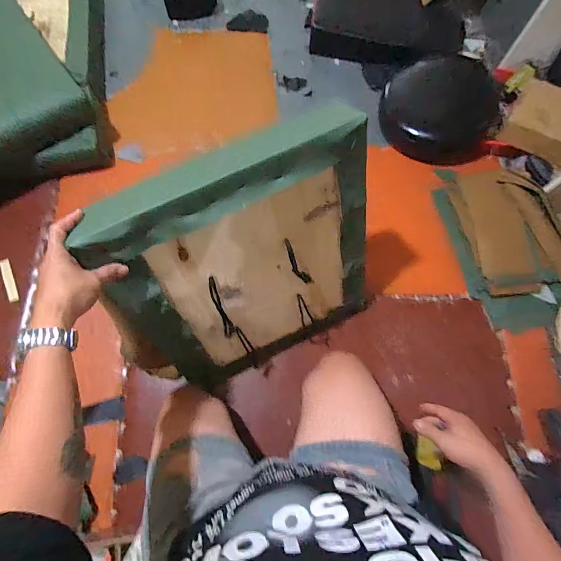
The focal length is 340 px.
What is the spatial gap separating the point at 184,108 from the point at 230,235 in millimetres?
907

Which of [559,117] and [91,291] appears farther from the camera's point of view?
[559,117]

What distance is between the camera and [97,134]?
0.970m

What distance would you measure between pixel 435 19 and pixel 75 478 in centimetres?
153.3

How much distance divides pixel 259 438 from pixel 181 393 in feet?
0.862

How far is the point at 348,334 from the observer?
2.967 ft

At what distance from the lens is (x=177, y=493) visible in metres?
0.591

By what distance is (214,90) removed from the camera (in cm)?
126.3

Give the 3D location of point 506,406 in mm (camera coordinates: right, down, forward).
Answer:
(569, 318, 866)

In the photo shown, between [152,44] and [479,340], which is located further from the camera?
[152,44]

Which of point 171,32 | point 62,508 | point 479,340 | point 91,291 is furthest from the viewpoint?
point 171,32

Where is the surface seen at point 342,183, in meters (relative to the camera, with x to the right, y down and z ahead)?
(0.111, -0.173, 0.610)

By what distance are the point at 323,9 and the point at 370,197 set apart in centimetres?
66.5

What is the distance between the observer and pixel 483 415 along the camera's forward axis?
34.05 inches

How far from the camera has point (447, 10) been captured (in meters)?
1.143

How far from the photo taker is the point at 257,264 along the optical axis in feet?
2.176

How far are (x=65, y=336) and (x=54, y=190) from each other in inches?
31.62

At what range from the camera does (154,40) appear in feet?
3.818

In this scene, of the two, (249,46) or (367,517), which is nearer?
(367,517)

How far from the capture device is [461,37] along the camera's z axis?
1.175 metres

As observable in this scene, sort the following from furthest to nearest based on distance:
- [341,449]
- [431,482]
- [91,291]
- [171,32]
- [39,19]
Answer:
1. [171,32]
2. [39,19]
3. [431,482]
4. [341,449]
5. [91,291]

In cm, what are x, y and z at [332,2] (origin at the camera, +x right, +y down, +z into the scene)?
(17.1, -92.3, 114.4)

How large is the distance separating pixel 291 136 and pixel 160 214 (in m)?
0.228
